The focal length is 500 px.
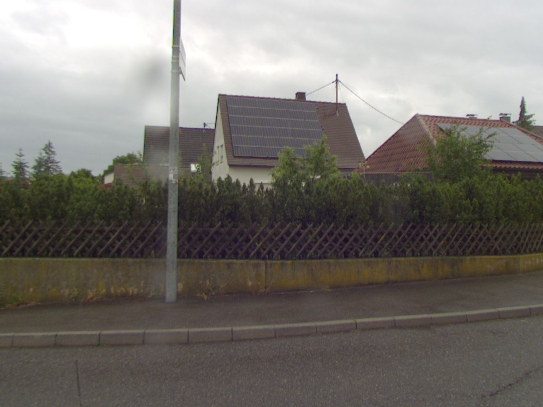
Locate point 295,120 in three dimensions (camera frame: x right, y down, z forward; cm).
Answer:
(160, -537, 3333)

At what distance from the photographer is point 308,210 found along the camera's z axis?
8235mm

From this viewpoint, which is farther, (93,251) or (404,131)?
(404,131)

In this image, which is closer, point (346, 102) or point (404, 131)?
point (404, 131)

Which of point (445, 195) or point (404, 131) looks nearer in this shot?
point (445, 195)

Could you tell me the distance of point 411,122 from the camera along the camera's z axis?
22375 millimetres

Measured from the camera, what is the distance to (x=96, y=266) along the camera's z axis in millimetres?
7762

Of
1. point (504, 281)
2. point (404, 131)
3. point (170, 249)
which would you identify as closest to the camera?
point (170, 249)

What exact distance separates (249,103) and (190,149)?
19538 mm

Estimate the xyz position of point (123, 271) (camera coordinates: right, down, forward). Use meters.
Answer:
(-2.30, 1.02, 7.78)

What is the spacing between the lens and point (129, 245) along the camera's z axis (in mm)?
7879

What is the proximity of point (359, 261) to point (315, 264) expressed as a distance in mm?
800

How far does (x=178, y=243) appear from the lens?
25.8 ft

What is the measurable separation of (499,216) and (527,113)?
39837 millimetres

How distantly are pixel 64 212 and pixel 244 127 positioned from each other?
2438 centimetres

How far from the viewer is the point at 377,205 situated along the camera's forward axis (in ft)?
29.4

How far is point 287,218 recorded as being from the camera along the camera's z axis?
27.5 ft

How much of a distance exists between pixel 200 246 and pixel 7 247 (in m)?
3.03

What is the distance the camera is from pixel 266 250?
7.85 meters

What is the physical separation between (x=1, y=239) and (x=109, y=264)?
1887 millimetres

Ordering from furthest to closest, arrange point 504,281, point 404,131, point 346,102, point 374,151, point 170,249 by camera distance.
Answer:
point 346,102 > point 374,151 > point 404,131 > point 504,281 > point 170,249

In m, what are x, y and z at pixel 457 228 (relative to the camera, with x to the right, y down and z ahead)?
(3.34, 0.43, 8.95)

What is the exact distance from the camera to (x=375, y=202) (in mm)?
8797
